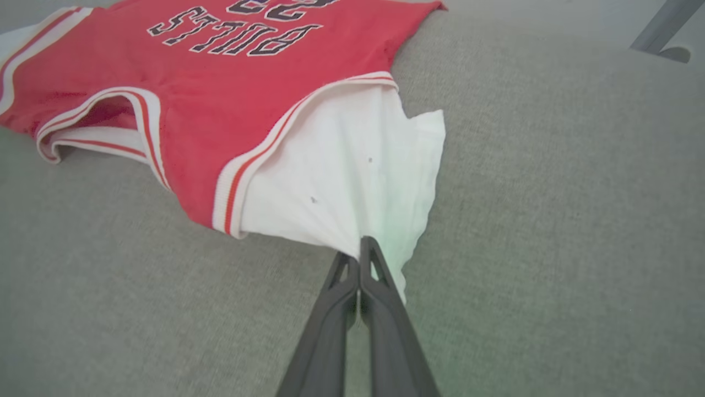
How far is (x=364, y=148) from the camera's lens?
0.445ft

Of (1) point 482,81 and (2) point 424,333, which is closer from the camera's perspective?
(2) point 424,333

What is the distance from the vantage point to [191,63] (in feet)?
0.727

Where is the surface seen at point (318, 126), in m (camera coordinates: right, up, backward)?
(-0.016, 0.037, -0.142)

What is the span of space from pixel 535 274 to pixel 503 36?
0.674 ft

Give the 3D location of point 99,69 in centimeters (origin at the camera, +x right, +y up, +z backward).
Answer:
(-21.8, 11.1, -22.8)

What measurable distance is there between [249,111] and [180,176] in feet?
0.201

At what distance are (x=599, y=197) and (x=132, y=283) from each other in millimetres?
305

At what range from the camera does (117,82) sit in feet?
0.714

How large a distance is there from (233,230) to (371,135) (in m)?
0.081

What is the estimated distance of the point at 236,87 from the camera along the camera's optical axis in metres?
0.198

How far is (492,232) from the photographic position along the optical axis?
0.162m

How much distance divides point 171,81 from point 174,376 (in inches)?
8.02

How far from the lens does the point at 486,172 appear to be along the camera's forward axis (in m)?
0.177

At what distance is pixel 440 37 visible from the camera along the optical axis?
9.41 inches

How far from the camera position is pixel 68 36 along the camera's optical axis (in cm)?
25.5

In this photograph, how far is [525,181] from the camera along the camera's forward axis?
17.2cm

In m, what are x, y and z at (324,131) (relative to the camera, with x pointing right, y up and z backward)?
(-0.013, 0.034, -0.139)

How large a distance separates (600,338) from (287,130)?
0.195 m
